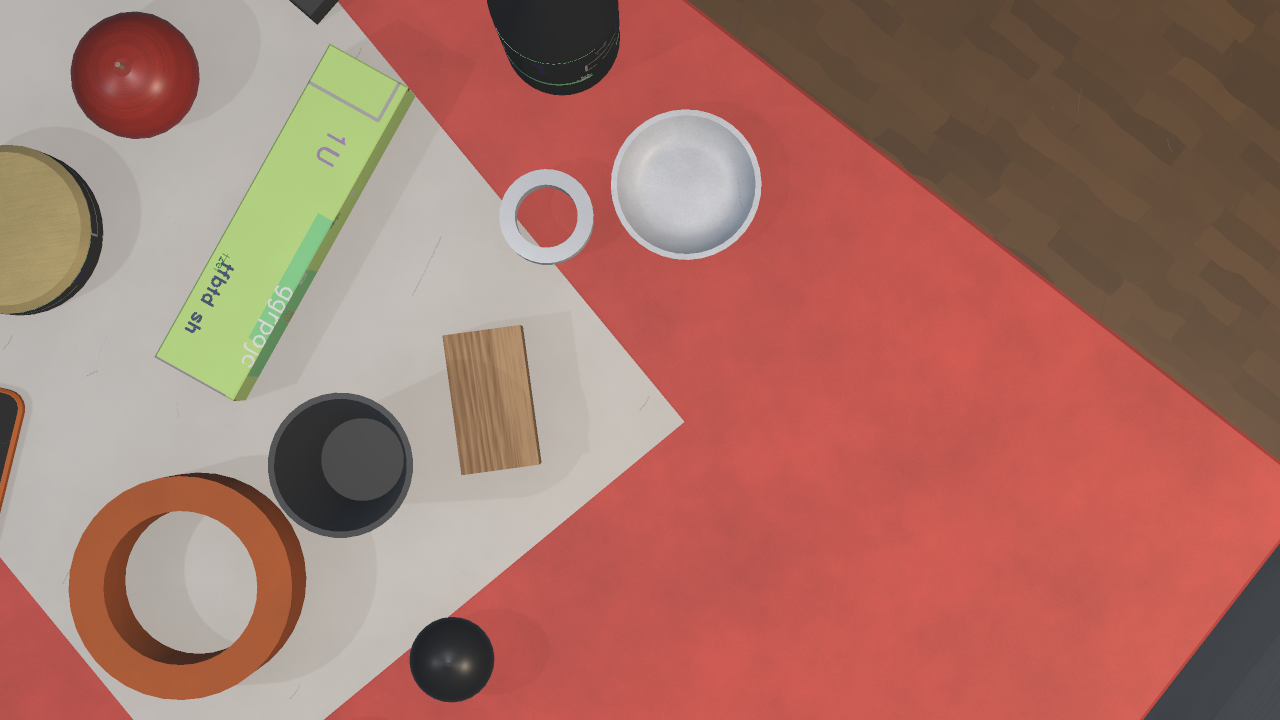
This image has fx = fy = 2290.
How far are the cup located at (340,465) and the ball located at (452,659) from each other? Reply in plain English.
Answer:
My estimate is 11.9 cm.
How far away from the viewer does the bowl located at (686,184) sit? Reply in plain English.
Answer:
I'd say 117.8 cm.
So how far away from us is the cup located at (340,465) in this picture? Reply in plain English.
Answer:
That's 117.4 cm.
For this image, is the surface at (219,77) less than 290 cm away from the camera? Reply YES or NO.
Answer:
YES.
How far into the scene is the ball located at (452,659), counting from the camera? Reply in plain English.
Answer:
That's 113.5 cm.
